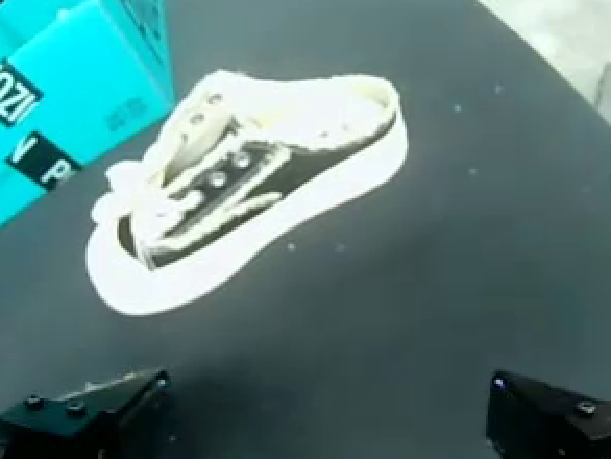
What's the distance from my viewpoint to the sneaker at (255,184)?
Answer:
Approximately 26.2 cm
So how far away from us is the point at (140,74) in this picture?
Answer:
Approximately 39.3 cm
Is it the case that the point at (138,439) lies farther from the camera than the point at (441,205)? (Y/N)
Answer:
N
